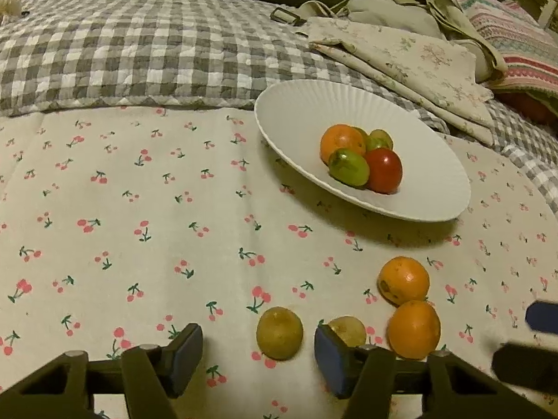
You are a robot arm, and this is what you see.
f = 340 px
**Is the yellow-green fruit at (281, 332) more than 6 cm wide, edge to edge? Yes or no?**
No.

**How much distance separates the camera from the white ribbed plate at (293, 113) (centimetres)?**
30.4

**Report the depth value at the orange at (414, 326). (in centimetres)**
18.0

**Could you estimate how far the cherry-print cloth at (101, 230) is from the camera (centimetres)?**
21.0

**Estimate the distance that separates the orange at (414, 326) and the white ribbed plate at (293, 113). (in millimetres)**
224

